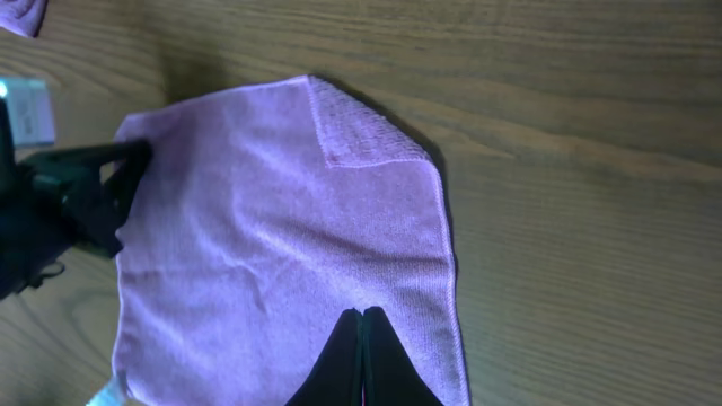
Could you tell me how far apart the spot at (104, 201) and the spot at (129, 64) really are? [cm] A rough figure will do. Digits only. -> 16
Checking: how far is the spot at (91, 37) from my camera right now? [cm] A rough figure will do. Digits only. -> 37
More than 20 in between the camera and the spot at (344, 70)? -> no
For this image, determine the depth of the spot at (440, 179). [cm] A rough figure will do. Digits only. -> 26
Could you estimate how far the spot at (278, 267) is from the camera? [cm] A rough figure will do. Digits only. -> 29
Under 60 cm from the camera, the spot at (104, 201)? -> yes
